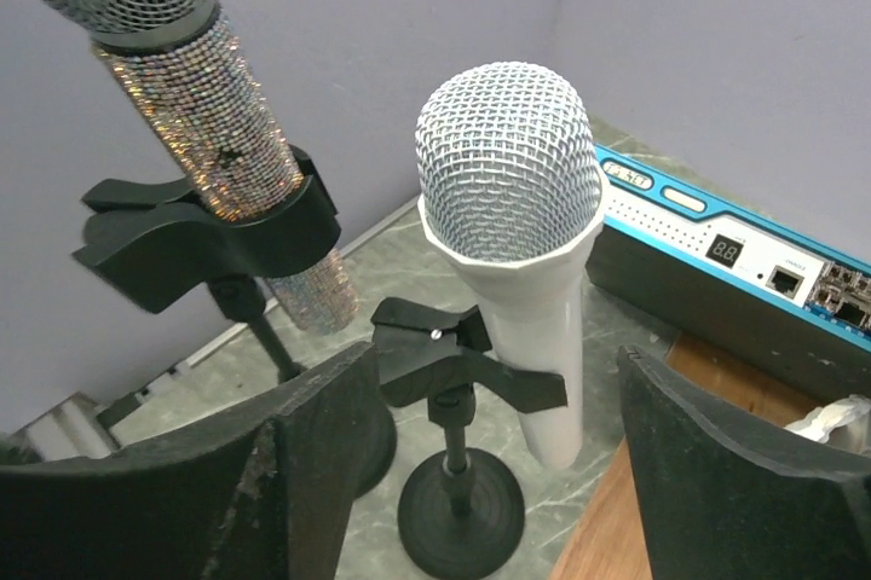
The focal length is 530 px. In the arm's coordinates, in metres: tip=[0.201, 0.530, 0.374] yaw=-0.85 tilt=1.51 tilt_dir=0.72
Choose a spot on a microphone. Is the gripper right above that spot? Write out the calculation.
Microphone: pixel (511, 206)
Going straight down, the gripper lands at: (494, 560)
Gap right in the image ≈ 0.003 m
Gap up in the image ≈ 0.012 m
Image right, in the arm's axes = (cos(yaw), sin(yaw)) = (cos(-0.85), sin(-0.85)) = (0.660, -0.751)
Image up, in the arm's axes = (-sin(yaw), cos(yaw)) = (0.751, 0.660)
Move = gap right × image right + gap up × image up = 0.003 × (0.660, -0.751) + 0.012 × (0.751, 0.660) = (0.011, 0.006) m
New position = tip + move = (0.201, 0.530) + (0.011, 0.006) = (0.212, 0.536) m
Distance to move = √(0.011² + 0.006²) = 0.013 m
Lined up (within 0.02 m)? 0.013 < 0.02, so yes
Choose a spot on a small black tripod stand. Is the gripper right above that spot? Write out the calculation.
Small black tripod stand: pixel (410, 341)
Going straight down, the gripper lands at: (494, 560)
Gap right in the image ≈ -0.034 m
Gap up in the image ≈ 0.031 m
Image right, in the arm's axes = (cos(yaw), sin(yaw)) = (cos(-0.85), sin(-0.85)) = (0.660, -0.751)
Image up, in the arm's axes = (-sin(yaw), cos(yaw)) = (0.751, 0.660)
Move = gap right × image right + gap up × image up = -0.034 × (0.660, -0.751) + 0.031 × (0.751, 0.660) = (0.001, 0.046) m
New position = tip + move = (0.201, 0.530) + (0.001, 0.046) = (0.202, 0.576) m
Distance to move = √(0.001² + 0.046²) = 0.046 m
Lined up (within 0.02 m)? 0.046 ≥ 0.02, so no
